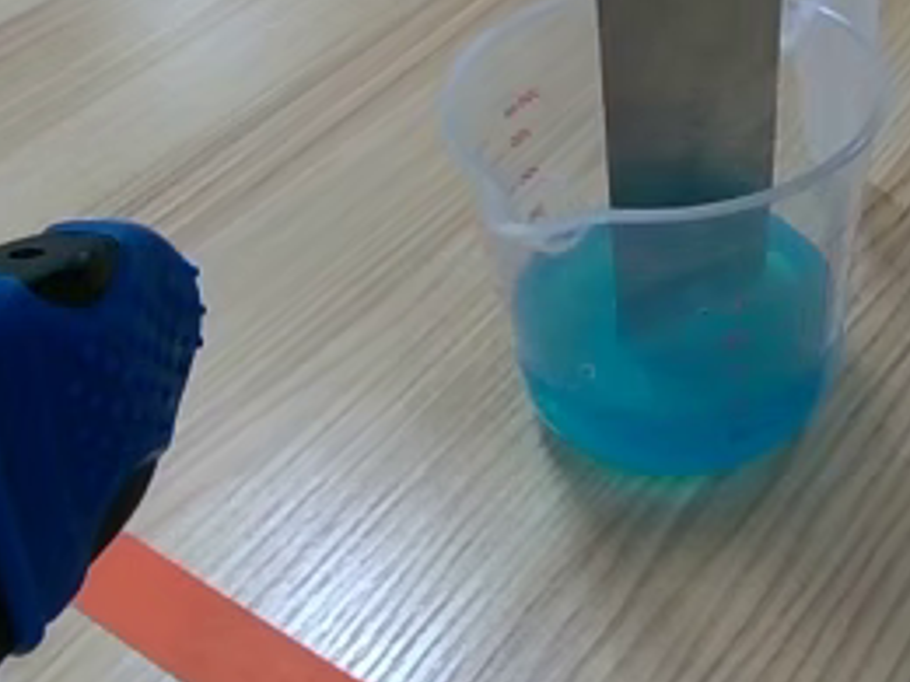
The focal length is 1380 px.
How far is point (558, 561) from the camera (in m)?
0.30
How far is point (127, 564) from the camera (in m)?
0.30
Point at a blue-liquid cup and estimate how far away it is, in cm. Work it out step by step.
Location: (698, 379)
Edges: (492, 249), (857, 207)
Size in the image = √((857 - 492)² + (249 - 207)²) = 367 px
Actual size ≈ 7.5 cm
Depth = focal length · actual size / size in the image = 1380 · 7.5 / 367 = 28.2 cm
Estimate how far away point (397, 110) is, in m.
0.44
